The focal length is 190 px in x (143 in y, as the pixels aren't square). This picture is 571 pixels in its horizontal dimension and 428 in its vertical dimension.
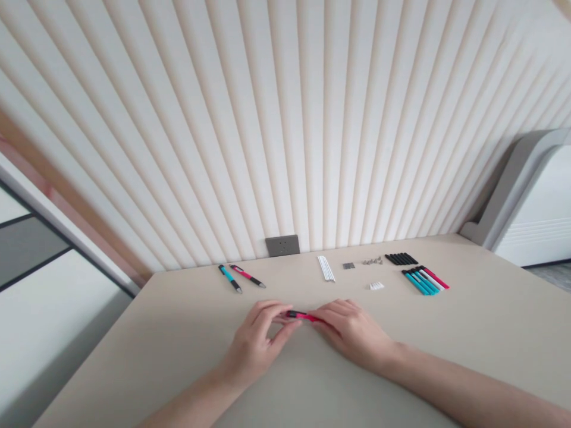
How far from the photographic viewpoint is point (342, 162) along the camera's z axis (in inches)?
15.61

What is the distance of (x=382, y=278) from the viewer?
16.77 inches

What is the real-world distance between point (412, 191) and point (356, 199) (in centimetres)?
15.9

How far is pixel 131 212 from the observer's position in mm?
1512

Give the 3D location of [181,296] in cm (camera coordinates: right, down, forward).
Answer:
(-22.0, 23.6, 45.1)

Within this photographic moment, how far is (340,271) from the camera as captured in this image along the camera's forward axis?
46.7cm

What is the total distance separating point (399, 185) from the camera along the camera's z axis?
442 millimetres

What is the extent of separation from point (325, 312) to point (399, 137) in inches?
18.61

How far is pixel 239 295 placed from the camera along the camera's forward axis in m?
0.436

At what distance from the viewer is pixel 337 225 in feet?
1.681

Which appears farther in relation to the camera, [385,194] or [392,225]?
[392,225]

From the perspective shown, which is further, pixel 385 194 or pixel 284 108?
pixel 284 108

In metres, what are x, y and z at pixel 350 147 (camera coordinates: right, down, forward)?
(0.138, -0.188, 0.378)

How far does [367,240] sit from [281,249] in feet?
0.871

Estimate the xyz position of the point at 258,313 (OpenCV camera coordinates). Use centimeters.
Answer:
(-3.7, 18.9, 28.3)

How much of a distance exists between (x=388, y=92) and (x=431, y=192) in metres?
0.338

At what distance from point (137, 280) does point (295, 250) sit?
0.451 metres

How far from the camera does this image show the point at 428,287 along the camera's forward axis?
38.5cm

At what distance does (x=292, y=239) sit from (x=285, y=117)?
2.440ft

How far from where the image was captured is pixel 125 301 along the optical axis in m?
0.568
